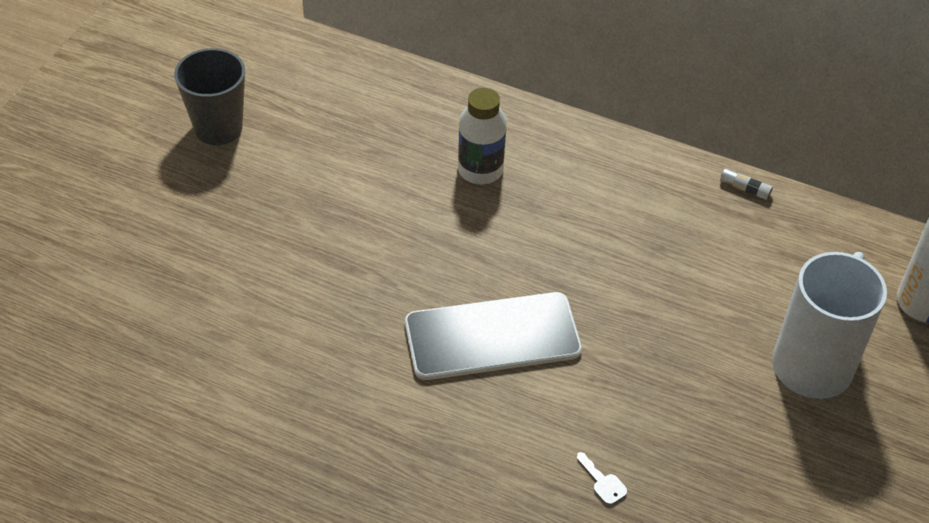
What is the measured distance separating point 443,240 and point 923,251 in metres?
0.44

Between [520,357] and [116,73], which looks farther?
[116,73]

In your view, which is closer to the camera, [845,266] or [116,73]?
[845,266]

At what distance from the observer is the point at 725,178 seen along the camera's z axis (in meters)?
1.37

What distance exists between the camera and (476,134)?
1.32 meters

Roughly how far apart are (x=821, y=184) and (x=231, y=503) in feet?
3.37

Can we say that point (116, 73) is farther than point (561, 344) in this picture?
Yes

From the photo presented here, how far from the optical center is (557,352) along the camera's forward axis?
1234 mm

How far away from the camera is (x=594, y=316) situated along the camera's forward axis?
4.169 ft

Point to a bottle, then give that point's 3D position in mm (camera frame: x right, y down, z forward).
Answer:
[482, 138], at (17, -117, 1322)

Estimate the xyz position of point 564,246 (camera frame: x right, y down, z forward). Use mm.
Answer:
(95, -14, 1323)

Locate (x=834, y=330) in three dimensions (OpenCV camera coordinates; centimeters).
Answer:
(30.4, 5.7, 114.4)

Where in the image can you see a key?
[604,483]

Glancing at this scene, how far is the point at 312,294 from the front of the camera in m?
1.28

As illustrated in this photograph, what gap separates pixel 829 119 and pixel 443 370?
0.79 meters

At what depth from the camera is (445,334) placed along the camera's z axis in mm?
1243

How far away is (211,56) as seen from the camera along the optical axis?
1.38m

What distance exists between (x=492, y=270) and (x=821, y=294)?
0.984ft

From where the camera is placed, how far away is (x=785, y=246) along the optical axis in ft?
4.36
